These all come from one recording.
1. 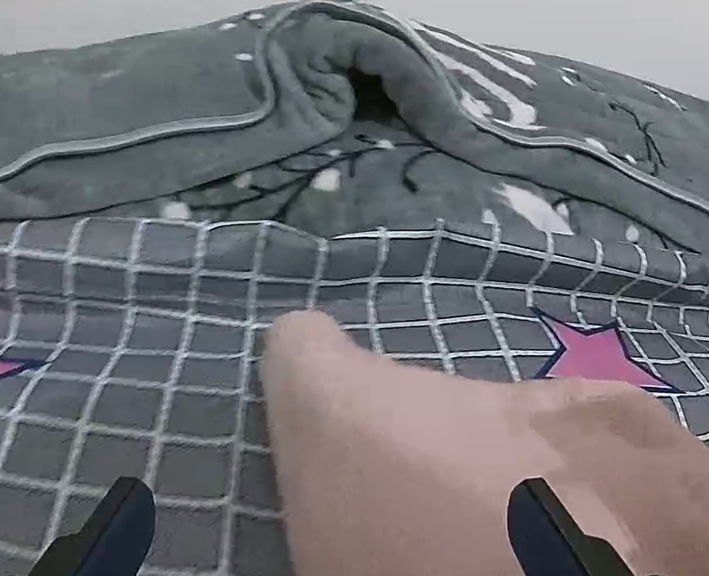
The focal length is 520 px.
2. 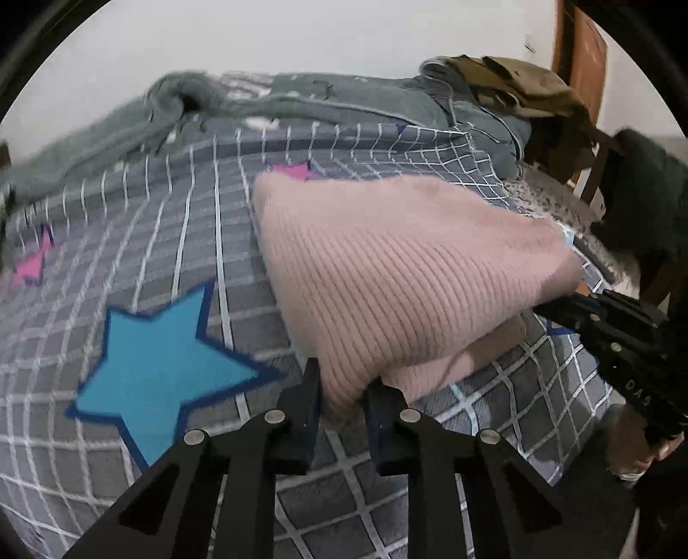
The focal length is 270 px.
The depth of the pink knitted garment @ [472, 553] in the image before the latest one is 6 inches.
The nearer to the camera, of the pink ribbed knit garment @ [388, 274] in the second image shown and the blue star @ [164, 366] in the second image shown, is the pink ribbed knit garment.
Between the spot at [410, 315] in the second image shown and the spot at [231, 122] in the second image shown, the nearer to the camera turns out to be the spot at [410, 315] in the second image shown.
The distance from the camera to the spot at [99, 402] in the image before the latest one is 10 inches.
